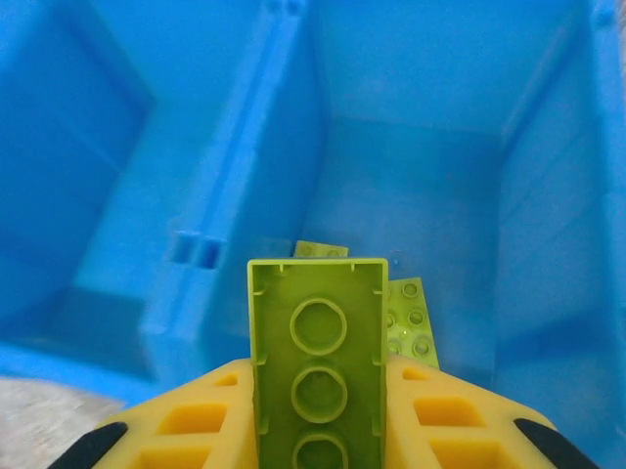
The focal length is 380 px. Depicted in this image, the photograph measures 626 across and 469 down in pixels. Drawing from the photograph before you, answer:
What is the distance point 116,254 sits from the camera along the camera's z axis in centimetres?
26.9

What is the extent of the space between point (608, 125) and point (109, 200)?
303 mm

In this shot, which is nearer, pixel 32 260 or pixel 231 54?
pixel 32 260

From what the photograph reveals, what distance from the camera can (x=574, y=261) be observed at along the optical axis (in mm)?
148

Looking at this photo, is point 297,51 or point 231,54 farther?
point 231,54

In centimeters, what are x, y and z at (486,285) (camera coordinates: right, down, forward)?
(10.5, 3.1, 23.2)

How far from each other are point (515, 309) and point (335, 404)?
6.06 inches

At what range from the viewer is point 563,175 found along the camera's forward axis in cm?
16.9

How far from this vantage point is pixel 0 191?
20.8 cm

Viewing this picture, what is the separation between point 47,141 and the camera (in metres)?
0.23

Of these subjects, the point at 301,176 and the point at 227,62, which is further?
the point at 227,62

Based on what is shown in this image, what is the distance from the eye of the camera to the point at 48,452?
22.5 cm

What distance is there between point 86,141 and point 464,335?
275mm

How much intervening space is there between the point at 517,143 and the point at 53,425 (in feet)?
1.10

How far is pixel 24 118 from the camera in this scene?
0.21 metres

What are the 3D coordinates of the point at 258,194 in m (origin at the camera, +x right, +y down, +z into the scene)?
(-0.024, -0.017, 0.166)

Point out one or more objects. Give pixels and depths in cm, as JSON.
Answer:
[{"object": "yellow-green brick", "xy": [318, 322], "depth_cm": 8.3}]

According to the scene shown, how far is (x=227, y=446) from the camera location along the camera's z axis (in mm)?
57
